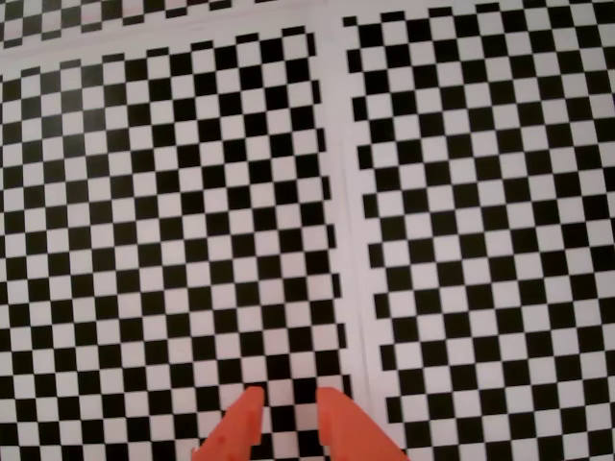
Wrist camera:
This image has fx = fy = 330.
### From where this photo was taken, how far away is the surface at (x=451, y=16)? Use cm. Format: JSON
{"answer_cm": 8.8}

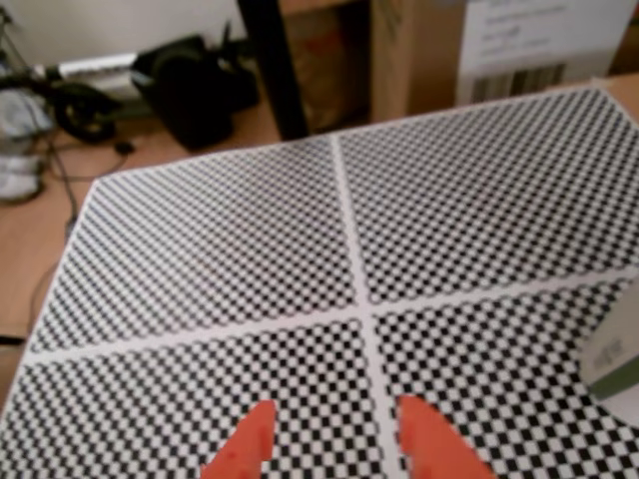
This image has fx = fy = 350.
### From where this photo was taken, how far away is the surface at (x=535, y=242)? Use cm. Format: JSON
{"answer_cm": 25.7}

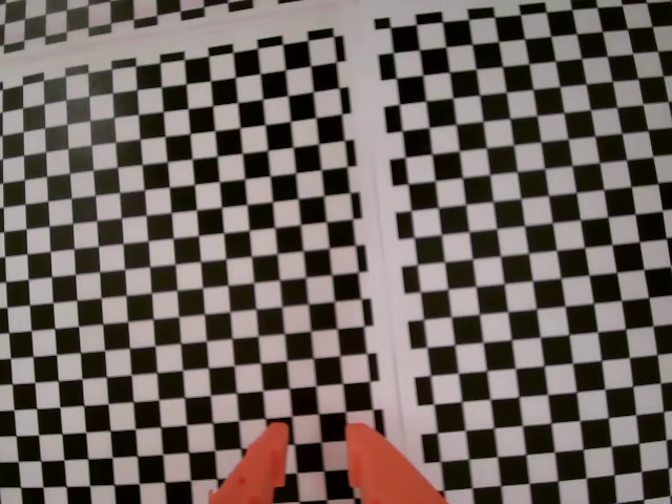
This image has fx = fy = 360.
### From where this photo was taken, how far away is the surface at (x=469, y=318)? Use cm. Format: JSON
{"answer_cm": 8.8}

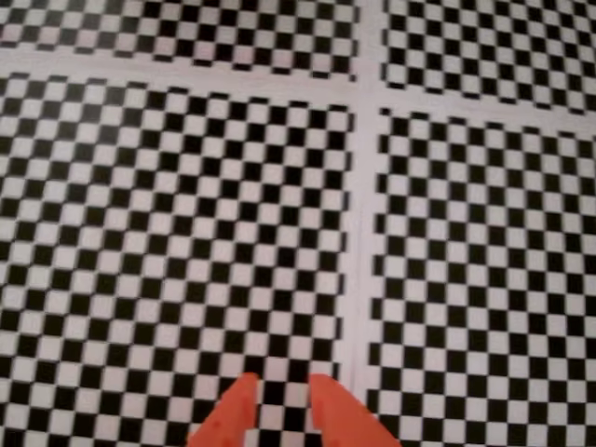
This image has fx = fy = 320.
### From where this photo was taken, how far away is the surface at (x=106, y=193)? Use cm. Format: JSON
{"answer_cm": 10.1}

